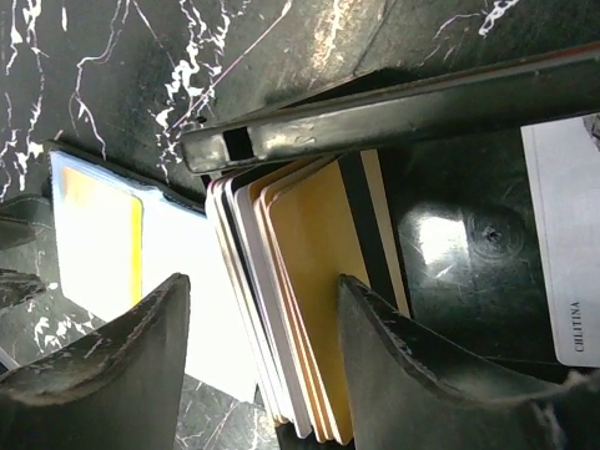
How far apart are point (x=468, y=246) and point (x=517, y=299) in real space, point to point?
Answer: 2.5cm
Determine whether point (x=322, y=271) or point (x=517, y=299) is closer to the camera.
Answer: Point (x=322, y=271)
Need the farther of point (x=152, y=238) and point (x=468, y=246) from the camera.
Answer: Point (x=152, y=238)
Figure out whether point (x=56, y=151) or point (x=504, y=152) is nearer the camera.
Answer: Point (x=504, y=152)
